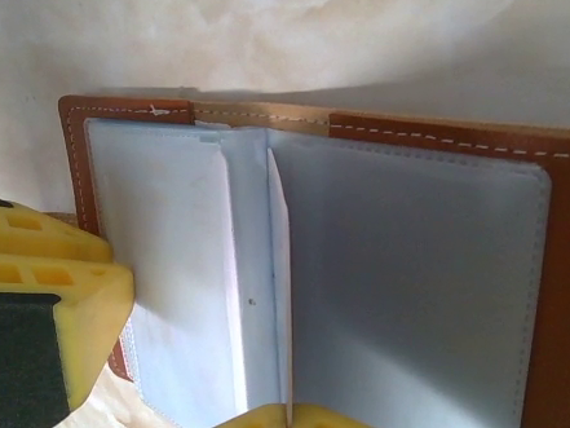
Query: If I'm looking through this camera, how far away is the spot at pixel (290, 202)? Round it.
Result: 12 cm
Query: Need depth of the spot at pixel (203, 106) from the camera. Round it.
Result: 13 cm
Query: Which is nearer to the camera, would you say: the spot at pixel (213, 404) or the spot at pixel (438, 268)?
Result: the spot at pixel (438, 268)
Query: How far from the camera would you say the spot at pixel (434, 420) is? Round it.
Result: 11 cm
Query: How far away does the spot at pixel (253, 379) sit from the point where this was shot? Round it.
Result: 13 cm
